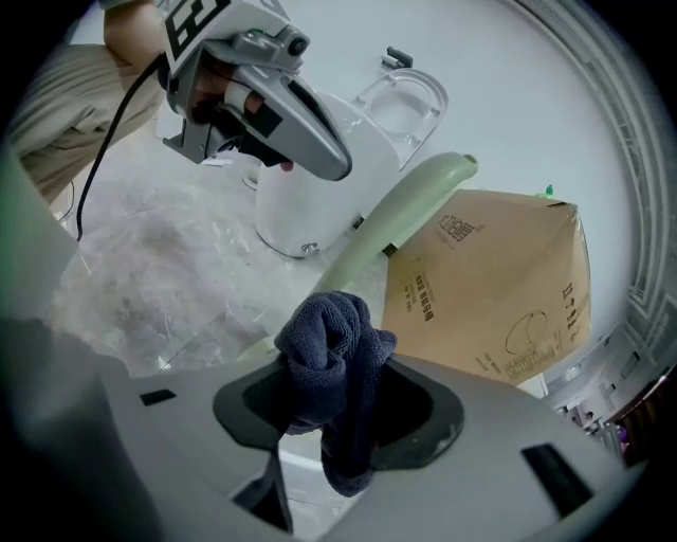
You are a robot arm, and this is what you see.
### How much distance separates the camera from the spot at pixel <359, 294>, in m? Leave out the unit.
0.61

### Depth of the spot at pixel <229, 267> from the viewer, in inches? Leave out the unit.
14

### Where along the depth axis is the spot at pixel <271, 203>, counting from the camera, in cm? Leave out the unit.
39

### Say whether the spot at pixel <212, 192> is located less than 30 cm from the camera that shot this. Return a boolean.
False

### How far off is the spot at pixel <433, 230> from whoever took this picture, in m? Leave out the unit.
0.72

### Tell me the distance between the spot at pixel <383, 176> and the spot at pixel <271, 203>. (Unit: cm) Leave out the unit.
31

